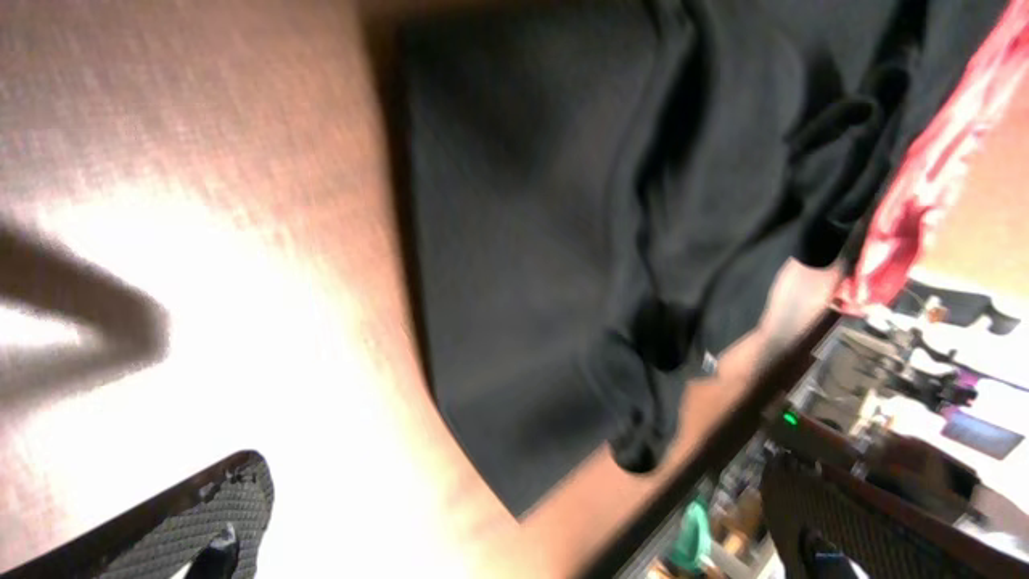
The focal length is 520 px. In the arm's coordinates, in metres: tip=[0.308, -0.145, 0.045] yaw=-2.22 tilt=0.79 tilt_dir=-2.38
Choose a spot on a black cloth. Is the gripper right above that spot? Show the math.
Black cloth: pixel (660, 142)
Going straight down, the gripper lands at: (349, 333)
Error right in the image ~ 0.109 m
Error up in the image ~ 0.029 m
Image right, in the arm's axes = (cos(yaw), sin(yaw)) = (cos(-2.22), sin(-2.22)) = (-0.605, -0.797)
Image up, in the arm's axes = (-sin(yaw), cos(yaw)) = (0.797, -0.605)
Move = error right * image right + error up * image up = 0.109 * (-0.605, -0.797) + 0.029 * (0.797, -0.605) = (-0.043, -0.104) m
Goal = tip + move = (0.308, -0.145) + (-0.043, -0.104) = (0.265, -0.249) m
Distance to move = sqrt((-0.043)**2 + (-0.104)**2) = 0.113 m
Lined up (within 0.02 m)? 0.113 >= 0.02, so no
